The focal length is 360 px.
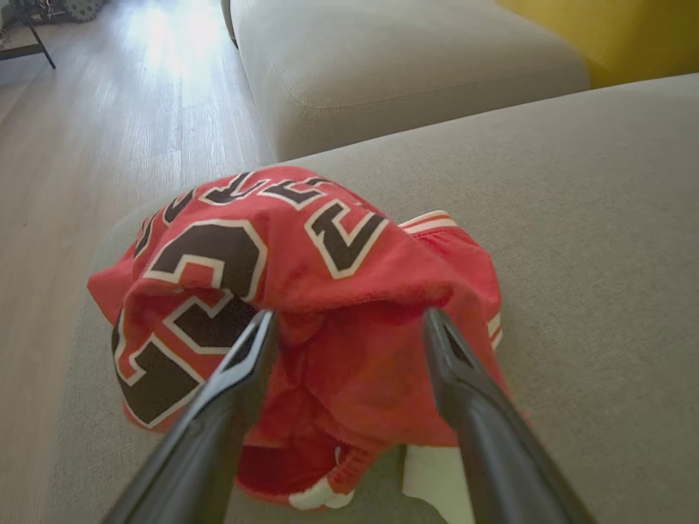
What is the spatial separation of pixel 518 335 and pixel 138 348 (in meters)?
0.215

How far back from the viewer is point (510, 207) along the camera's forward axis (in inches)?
12.48

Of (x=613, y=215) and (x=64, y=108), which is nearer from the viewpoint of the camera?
(x=613, y=215)

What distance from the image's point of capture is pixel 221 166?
1.031m

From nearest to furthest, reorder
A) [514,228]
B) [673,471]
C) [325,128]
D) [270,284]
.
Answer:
[270,284], [673,471], [514,228], [325,128]

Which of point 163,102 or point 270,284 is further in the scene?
point 163,102

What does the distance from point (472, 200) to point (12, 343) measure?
0.866 meters

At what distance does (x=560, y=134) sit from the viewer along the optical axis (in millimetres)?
402

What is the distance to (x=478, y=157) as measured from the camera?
374 millimetres

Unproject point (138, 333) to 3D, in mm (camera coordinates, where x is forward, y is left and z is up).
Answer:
(140, 83, -28)

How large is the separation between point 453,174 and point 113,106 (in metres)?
1.493

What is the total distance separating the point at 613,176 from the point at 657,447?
25.3cm

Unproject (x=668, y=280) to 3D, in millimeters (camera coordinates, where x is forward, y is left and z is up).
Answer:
(257, -230, -13)

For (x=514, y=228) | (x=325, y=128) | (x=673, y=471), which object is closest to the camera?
(x=673, y=471)

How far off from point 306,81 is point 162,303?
1.775 ft

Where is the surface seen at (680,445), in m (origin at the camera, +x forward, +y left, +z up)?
(0.187, -0.176, -0.098)

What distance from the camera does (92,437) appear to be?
220mm

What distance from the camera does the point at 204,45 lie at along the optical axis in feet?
5.687

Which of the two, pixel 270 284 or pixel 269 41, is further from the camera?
pixel 269 41

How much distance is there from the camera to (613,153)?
1.209 ft

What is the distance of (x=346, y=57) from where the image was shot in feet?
2.001

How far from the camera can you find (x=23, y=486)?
0.511m

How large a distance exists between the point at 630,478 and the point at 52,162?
1479 millimetres
